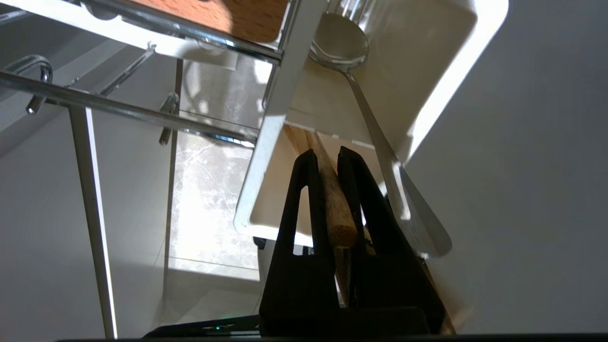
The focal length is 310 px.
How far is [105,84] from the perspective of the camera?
363 mm

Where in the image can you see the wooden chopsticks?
(335, 208)

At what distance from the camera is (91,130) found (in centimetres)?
33.3

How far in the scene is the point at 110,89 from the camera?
37.6 centimetres

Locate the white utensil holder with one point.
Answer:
(266, 137)

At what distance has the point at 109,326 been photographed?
21.17 inches

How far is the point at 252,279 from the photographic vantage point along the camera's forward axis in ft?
3.779

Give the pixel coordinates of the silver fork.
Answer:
(379, 141)

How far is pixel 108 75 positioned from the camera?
36.6 centimetres
